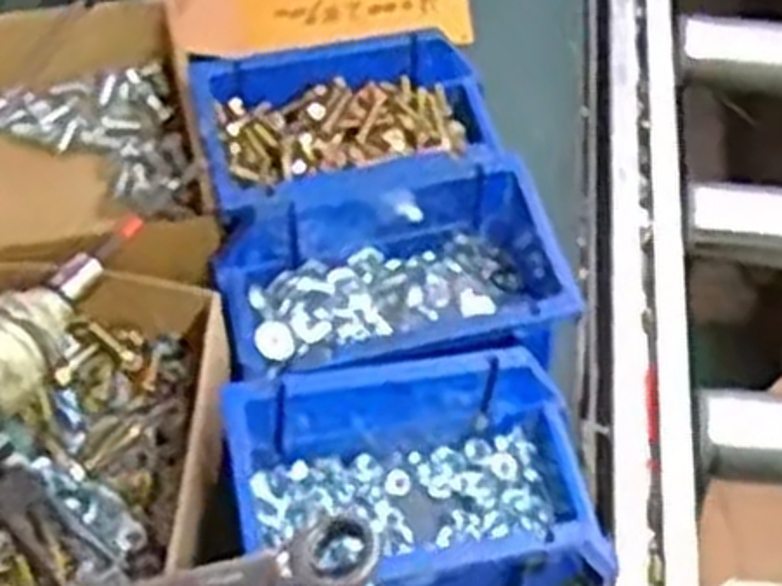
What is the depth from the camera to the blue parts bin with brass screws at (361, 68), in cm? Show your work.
Opposite edges: (200, 144), (474, 66)
Real size across the view: about 15.1 cm
Size in pixels = sqrt((474 - 200)^2 + (144 - 66)^2) = 285 px
Focal length: about 1330 px
Depth = focal length * real size / size in pixels = 1330 * 15.1 / 285 = 70.5 cm
